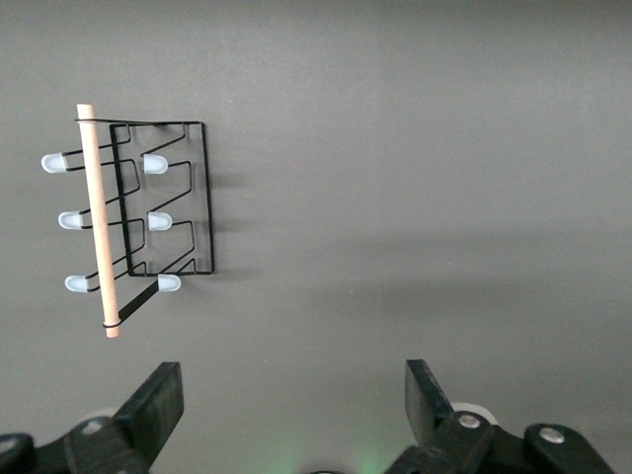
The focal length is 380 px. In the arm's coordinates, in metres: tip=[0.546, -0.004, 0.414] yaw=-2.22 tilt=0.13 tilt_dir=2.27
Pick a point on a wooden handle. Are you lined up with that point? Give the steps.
Wooden handle: pixel (84, 111)
Where the gripper would land: (319, 222)
Error right in the image ≈ -0.220 m
Error up in the image ≈ 0.146 m
Image right, in the arm's axes = (cos(yaw), sin(yaw)) = (cos(-2.22), sin(-2.22)) = (-0.605, -0.797)
Image up, in the arm's axes = (-sin(yaw), cos(yaw)) = (0.797, -0.605)
Move = error right × image right + error up × image up = -0.220 × (-0.605, -0.797) + 0.146 × (0.797, -0.605) = (0.249, 0.087) m
New position = tip + move = (0.546, -0.004) + (0.249, 0.087) = (0.795, 0.083) m
Length of the move = √(0.249² + 0.087²) = 0.264 m
Lined up (within 0.02 m)? 0.264 ≥ 0.02, so no
